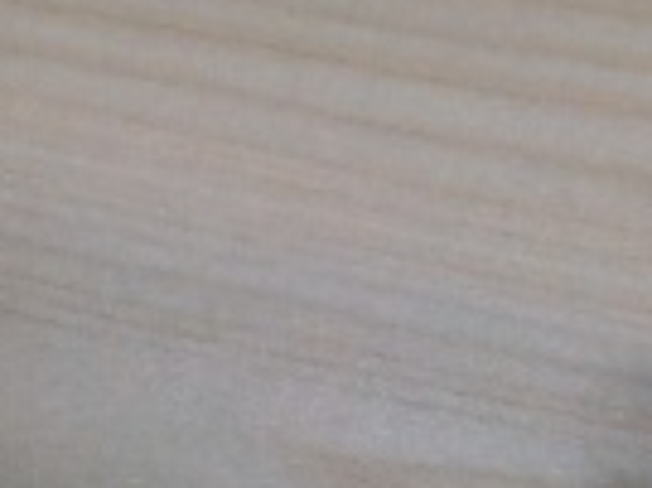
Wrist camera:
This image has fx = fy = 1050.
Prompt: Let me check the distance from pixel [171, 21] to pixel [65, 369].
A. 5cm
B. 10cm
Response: A

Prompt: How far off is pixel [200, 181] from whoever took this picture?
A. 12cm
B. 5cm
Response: A

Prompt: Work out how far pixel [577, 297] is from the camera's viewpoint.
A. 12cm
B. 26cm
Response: A

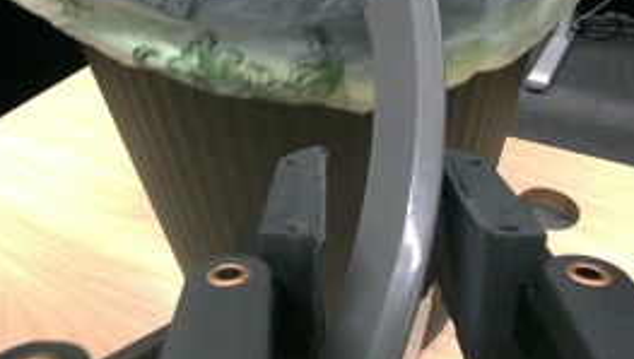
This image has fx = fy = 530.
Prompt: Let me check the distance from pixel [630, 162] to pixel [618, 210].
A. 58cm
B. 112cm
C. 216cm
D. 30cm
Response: B

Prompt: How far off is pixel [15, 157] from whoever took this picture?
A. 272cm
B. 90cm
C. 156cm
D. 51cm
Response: D

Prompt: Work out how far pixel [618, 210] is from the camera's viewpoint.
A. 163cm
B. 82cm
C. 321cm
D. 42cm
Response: D

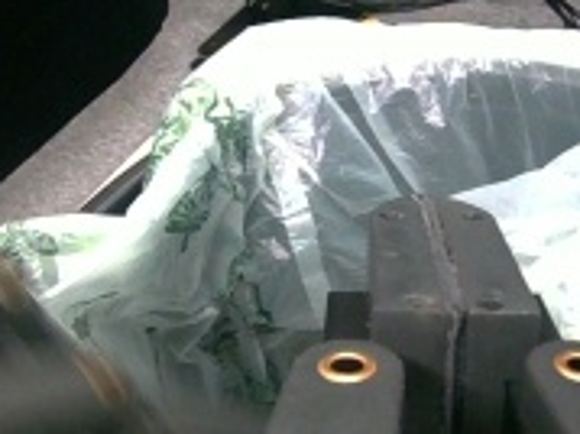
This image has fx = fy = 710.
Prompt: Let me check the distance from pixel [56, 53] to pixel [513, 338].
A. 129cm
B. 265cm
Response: A

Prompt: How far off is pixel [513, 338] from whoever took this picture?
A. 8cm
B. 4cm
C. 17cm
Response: A

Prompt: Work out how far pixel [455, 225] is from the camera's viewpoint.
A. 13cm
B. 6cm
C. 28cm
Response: A

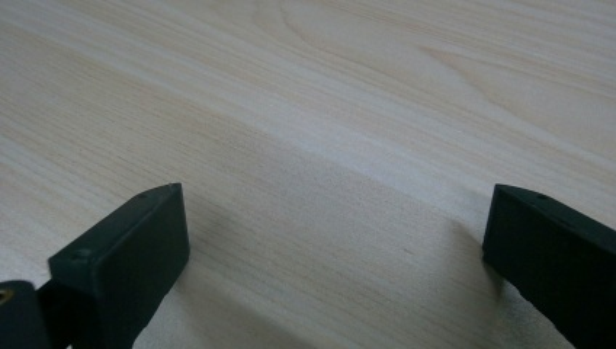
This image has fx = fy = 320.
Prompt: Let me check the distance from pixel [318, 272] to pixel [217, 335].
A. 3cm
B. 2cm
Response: A

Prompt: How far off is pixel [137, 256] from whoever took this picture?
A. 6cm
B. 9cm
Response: A

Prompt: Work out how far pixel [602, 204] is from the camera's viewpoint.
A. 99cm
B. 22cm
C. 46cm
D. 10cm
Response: D

